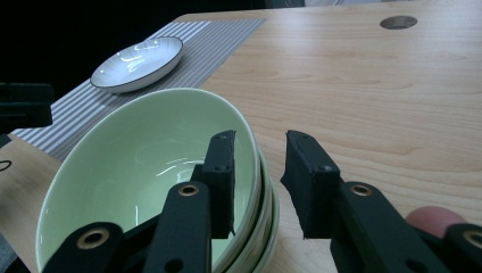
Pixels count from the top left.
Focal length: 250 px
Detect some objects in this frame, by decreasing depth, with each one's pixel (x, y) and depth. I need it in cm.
white shallow bowl: [138, 66]; 50.3 cm
striped gray placemat: [207, 46]; 50.2 cm
light green bowl: [123, 171]; 17.3 cm

